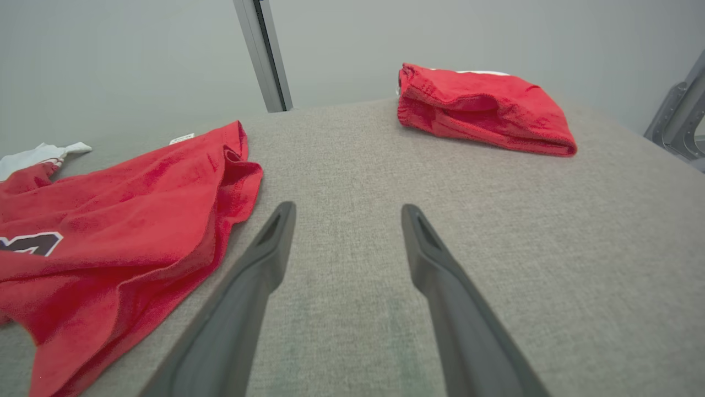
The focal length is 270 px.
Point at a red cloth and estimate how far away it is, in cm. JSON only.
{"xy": [493, 109], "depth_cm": 22.3}
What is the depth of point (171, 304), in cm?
14.3
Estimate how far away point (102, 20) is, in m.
0.503
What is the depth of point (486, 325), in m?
0.063
